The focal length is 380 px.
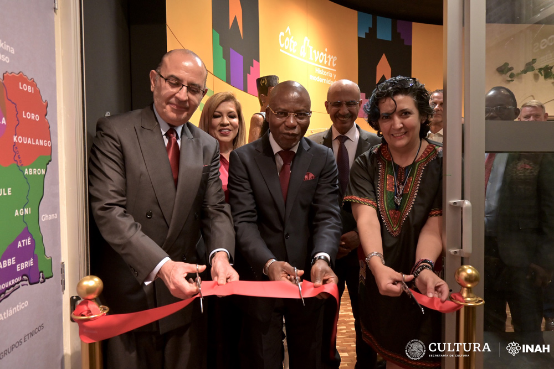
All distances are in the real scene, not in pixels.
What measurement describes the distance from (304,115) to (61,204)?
1.23m

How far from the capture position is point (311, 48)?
6848 mm

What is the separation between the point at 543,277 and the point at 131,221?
1980 millimetres

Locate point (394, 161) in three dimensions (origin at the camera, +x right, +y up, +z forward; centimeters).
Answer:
(60, 12, 195)

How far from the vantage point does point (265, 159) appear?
2.04 metres

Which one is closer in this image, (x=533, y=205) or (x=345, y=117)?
(x=533, y=205)

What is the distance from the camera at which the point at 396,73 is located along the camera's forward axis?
843 cm

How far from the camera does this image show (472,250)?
180 cm

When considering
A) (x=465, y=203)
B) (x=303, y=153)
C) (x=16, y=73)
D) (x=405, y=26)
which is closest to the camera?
(x=16, y=73)

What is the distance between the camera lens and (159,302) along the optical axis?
1740 mm

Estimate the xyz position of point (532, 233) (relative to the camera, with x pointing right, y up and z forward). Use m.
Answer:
(1.25, -0.24, 1.87)

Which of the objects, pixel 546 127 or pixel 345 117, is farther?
pixel 345 117

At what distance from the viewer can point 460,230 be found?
1790 millimetres

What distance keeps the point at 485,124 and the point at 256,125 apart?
1659 millimetres

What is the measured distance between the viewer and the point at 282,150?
2.09 meters

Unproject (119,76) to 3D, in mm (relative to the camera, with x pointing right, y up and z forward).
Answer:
(-939, 649, 2281)

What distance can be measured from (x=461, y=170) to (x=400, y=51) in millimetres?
7403

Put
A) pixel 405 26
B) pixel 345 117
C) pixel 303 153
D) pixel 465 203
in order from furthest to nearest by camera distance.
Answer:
pixel 405 26, pixel 345 117, pixel 303 153, pixel 465 203

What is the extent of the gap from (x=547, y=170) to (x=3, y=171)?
227 cm

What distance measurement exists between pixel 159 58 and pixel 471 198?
1.99 meters

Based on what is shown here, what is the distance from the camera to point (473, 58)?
68.4 inches

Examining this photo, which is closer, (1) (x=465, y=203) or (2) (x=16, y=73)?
(2) (x=16, y=73)

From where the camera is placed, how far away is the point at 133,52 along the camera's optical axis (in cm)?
247
